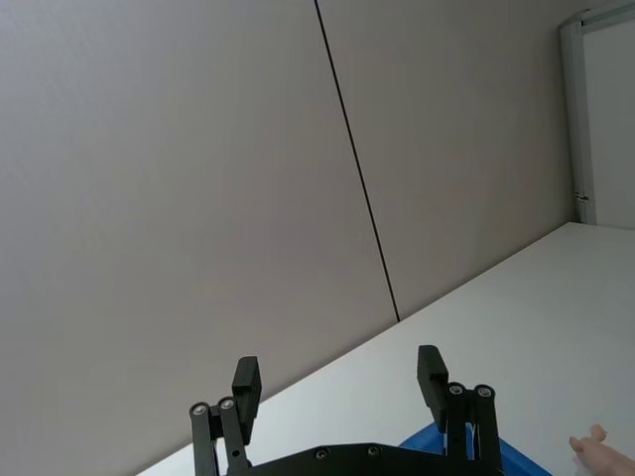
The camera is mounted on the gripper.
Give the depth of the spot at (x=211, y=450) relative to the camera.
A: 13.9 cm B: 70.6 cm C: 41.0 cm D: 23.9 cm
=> A
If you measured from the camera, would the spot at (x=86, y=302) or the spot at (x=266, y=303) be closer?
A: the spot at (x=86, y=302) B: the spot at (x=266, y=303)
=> A
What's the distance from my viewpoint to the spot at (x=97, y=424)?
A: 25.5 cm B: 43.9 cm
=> B
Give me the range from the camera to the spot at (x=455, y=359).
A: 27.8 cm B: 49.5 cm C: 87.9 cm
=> B
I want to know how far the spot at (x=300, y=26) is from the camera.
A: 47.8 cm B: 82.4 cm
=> A
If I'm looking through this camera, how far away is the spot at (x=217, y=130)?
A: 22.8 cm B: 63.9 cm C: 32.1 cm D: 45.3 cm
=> D
